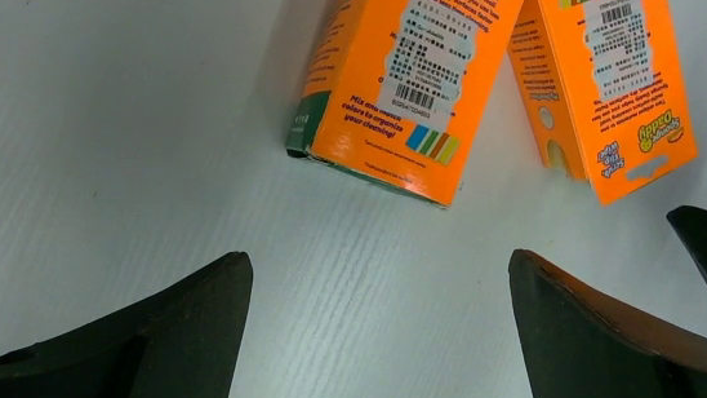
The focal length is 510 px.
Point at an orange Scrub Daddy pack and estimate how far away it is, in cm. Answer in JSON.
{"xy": [594, 53], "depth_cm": 24.6}
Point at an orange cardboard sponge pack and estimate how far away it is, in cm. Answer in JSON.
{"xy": [422, 21], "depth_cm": 20.7}
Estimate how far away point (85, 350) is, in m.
0.077
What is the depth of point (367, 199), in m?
0.258
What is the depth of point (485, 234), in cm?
28.9
